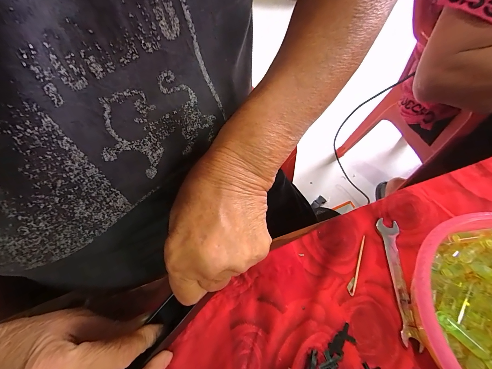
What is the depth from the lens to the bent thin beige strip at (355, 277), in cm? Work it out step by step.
Edges: (364, 235), (349, 295)
True size parallel to the image plane ≈ 6.4 cm
Apparent size = √((364 - 349)² + (295 - 235)²) = 62 px
Focal length ≈ 220 px
Depth = focal length × true size / apparent size = 220 × 6.4 / 62 = 22.7 cm
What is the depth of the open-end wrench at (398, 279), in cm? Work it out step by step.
Edges: (392, 222), (421, 352)
True size parallel to the image plane ≈ 13.2 cm
Apparent size = √((421 - 392)² + (352 - 222)²) = 133 px
Depth = focal length × true size / apparent size = 220 × 13.2 / 133 = 21.8 cm
